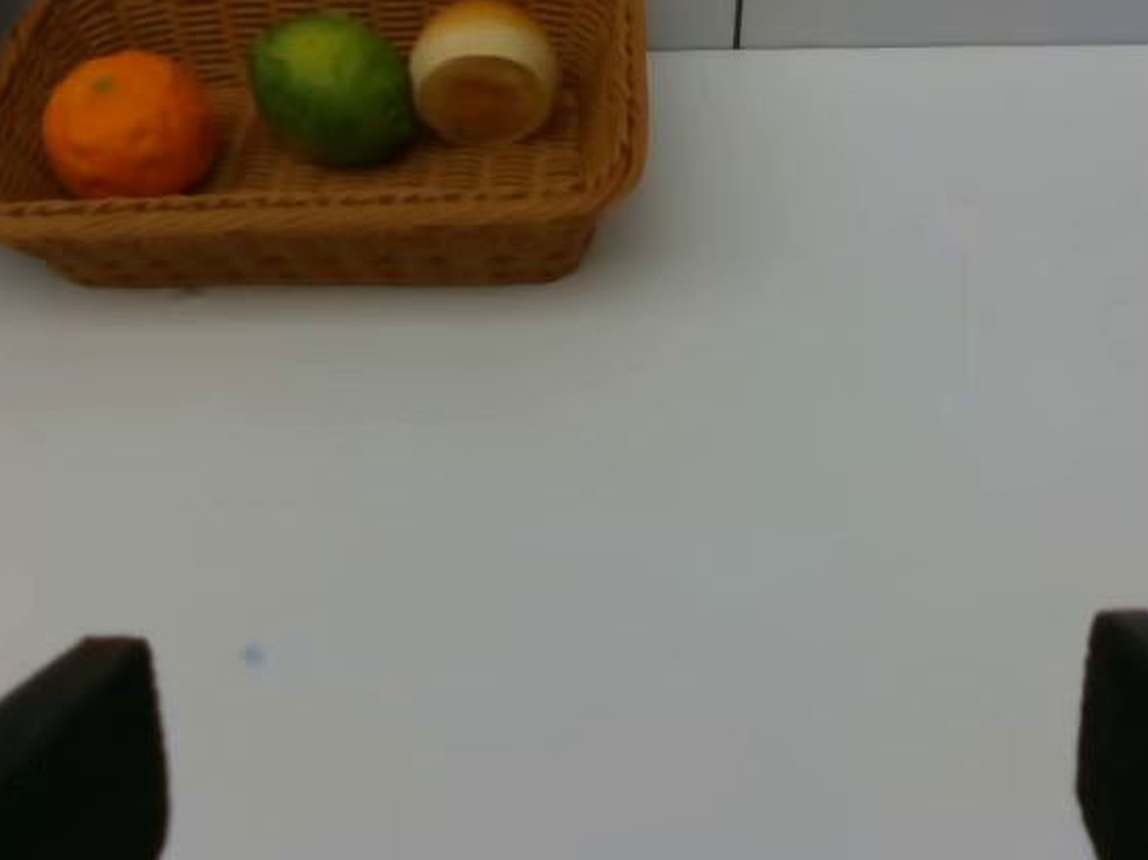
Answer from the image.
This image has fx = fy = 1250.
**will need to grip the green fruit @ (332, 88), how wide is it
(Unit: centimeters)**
7.0 centimeters

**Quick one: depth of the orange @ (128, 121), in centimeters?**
56.7 centimeters

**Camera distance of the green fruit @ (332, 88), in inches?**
22.2 inches

